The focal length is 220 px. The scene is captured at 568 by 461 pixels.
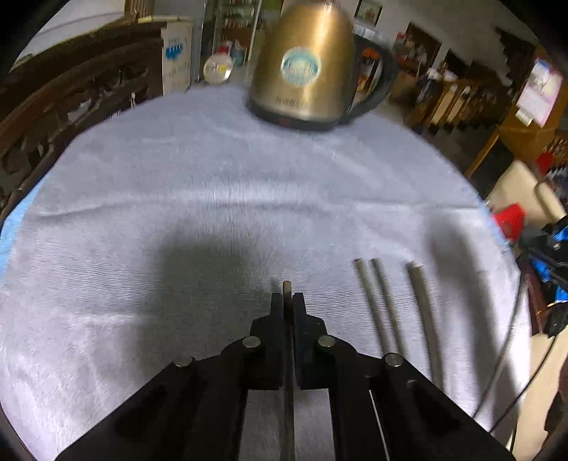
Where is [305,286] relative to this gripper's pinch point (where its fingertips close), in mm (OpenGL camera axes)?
(16, 3, -28)

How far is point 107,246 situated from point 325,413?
209mm

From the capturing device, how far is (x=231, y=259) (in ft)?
0.522

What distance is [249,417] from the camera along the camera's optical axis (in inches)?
3.97

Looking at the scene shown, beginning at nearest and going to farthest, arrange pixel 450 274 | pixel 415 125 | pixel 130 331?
pixel 130 331 < pixel 450 274 < pixel 415 125

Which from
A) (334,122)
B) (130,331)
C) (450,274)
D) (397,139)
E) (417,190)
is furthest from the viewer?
(397,139)

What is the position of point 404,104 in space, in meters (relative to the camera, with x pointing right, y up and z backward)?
(2.401, 2.766, -3.177)

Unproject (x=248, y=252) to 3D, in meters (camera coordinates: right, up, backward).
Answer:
(-0.027, -0.007, -0.165)

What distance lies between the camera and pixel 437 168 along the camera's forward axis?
350 millimetres

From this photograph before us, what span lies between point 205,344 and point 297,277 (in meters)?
0.082

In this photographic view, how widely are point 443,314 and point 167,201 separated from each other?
0.287 metres

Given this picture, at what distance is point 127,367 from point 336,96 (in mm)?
390

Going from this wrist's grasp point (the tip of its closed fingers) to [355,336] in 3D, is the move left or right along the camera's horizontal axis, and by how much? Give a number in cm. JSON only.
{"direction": "right", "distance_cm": 5.3}

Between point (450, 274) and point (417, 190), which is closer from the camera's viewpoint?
point (450, 274)

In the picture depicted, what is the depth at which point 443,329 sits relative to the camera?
156mm

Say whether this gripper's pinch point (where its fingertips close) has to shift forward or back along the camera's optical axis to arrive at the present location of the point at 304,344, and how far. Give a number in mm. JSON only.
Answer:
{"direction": "back", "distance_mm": 53}

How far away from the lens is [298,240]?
0.590ft

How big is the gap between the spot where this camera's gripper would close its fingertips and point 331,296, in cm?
4.6

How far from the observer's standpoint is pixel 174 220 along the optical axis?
6.60 inches

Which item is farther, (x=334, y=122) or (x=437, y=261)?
(x=334, y=122)

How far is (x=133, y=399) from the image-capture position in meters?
0.043

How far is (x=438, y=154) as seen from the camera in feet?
1.365

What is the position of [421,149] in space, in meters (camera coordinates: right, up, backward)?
(0.316, 0.216, -0.390)

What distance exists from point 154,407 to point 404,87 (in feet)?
16.393

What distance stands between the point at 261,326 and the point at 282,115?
0.294 metres

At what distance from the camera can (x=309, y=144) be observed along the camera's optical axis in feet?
0.897
